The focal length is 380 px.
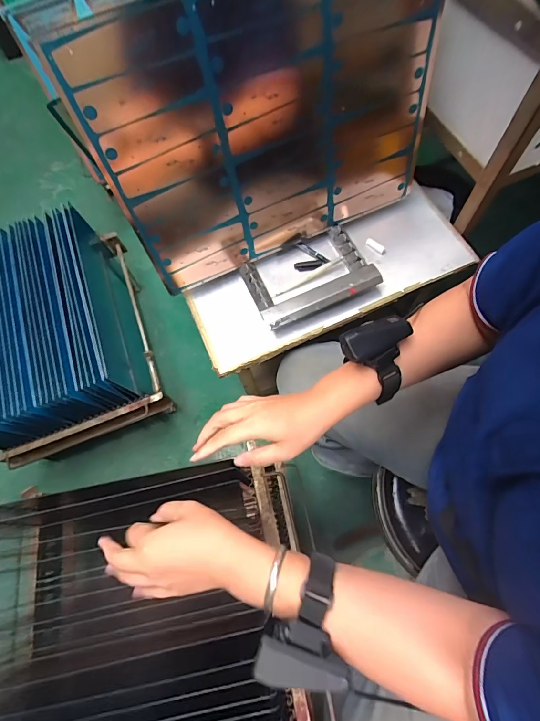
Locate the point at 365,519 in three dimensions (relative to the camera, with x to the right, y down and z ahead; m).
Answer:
(0.240, 0.402, 0.959)

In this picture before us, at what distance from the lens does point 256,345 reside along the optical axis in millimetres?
613

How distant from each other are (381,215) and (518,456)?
20.28 inches

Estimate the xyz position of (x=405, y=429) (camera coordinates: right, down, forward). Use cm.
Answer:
(19.6, 10.1, 55.1)

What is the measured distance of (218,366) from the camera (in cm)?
59.3

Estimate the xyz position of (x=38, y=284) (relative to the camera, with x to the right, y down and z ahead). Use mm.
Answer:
(-515, -170, 846)

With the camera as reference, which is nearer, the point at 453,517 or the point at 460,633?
the point at 460,633

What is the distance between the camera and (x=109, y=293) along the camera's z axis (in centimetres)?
109.9

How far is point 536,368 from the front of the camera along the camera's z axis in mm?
259

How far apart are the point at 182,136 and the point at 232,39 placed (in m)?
0.108

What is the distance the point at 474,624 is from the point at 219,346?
1.493 feet

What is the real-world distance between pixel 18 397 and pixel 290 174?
25.99 inches

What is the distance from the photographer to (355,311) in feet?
2.007

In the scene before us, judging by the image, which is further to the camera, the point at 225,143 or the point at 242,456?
the point at 225,143

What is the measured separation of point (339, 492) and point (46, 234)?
0.976 m

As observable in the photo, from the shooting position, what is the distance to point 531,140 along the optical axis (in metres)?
0.489

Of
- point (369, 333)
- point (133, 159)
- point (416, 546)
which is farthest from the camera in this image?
point (416, 546)

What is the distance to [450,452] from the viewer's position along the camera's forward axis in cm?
40.0

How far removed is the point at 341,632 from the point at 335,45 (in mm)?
613

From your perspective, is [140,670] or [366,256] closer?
[140,670]

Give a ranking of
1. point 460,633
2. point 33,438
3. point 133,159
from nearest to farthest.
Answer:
1. point 460,633
2. point 133,159
3. point 33,438

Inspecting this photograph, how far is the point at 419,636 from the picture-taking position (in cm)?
28.9

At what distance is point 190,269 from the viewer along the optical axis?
1.976 ft
